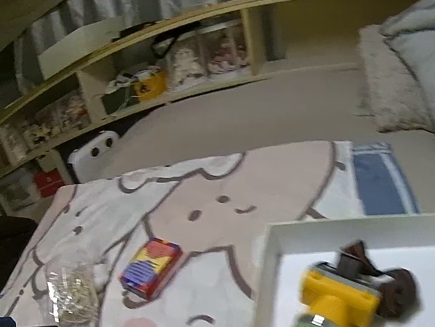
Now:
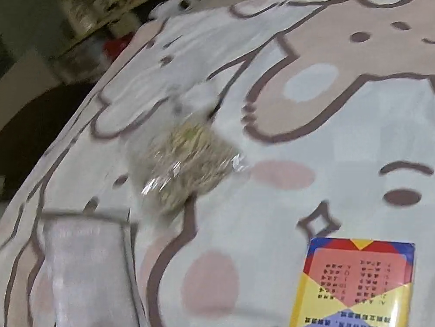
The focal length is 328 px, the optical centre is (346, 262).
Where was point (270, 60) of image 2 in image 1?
[139, 241]
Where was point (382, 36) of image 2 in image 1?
[209, 212]
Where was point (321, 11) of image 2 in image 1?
[177, 187]
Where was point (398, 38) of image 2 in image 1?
[218, 212]
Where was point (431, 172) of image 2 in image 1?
[213, 321]
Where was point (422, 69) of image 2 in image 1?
[225, 241]
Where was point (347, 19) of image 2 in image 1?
[190, 196]
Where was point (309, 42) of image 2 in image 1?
[163, 223]
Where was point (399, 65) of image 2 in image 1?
[212, 239]
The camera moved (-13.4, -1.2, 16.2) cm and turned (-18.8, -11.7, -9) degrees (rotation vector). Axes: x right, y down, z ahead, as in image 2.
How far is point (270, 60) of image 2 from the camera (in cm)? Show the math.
Match in image 1: (139, 241)
Lens distortion: too large to triangulate
Estimated depth: about 30.0 cm
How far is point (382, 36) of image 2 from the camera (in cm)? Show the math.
Match in image 1: (209, 212)
Lens distortion: too large to triangulate
Estimated depth: about 30.0 cm
